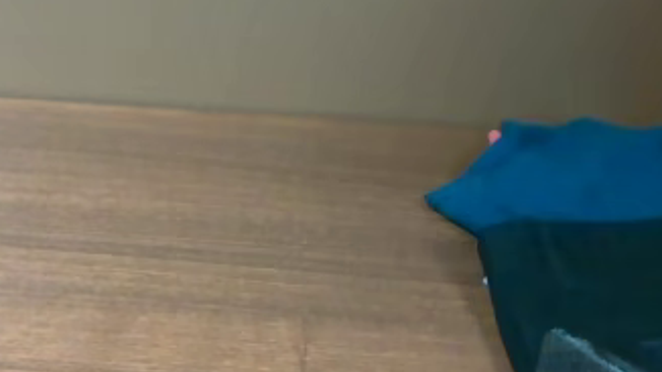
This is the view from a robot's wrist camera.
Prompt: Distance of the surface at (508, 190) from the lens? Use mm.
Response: 485

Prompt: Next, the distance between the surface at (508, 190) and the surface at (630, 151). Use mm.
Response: 117

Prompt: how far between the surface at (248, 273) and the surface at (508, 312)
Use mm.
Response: 155

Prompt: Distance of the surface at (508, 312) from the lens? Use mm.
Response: 409

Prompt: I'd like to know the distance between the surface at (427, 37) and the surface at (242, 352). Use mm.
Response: 355

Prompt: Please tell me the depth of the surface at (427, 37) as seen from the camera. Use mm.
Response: 601

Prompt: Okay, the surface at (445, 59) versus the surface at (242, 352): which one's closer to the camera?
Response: surface at (242, 352)

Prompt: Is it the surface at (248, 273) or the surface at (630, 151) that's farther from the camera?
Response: surface at (630, 151)

